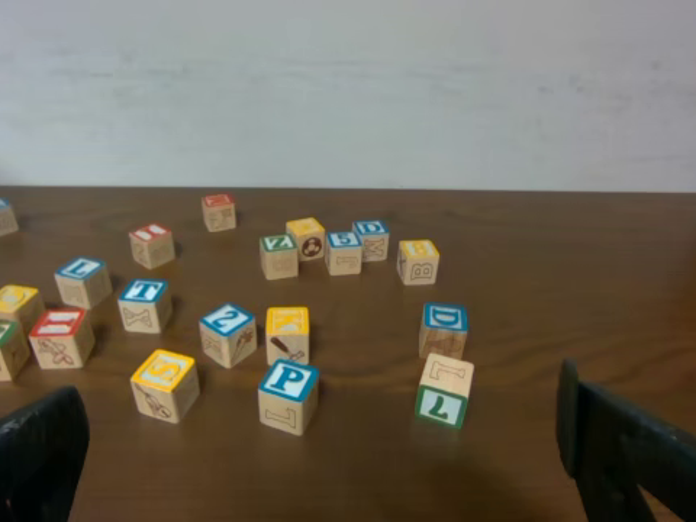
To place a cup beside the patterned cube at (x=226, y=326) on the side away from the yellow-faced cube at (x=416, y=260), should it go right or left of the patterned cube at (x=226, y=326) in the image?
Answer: left
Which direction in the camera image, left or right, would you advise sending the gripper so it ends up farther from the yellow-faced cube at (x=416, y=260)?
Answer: left
